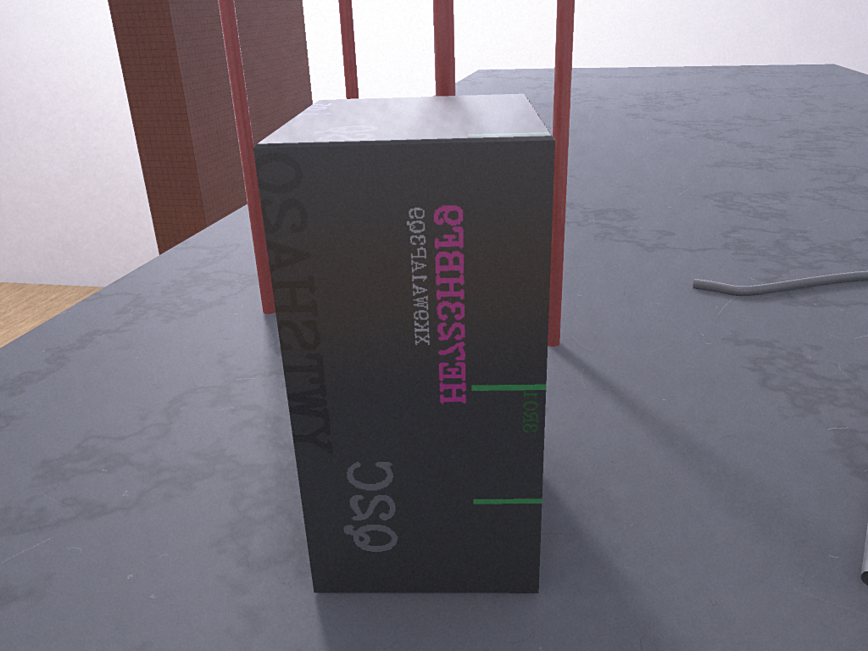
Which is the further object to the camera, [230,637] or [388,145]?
[230,637]

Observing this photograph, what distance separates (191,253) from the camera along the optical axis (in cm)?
49.5

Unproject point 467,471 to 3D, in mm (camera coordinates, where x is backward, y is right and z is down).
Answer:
(-185, 9, 38)

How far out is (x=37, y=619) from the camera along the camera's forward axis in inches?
7.88

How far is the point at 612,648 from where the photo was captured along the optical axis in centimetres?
18.5

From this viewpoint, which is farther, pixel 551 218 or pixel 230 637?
pixel 230 637

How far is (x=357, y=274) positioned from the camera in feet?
0.536

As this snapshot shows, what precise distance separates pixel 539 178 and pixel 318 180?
0.048m

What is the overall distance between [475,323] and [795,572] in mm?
125

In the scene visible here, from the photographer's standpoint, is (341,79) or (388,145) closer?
(388,145)

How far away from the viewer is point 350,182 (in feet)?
0.508

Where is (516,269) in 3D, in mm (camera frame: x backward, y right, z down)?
(-162, 19, -13)

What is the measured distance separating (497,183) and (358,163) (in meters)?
0.030

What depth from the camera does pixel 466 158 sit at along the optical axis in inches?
5.97

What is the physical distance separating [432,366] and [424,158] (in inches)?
1.97

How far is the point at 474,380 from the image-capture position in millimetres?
174

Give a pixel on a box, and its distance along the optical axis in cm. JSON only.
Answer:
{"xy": [414, 336], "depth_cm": 16.9}

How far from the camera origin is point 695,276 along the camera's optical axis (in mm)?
422
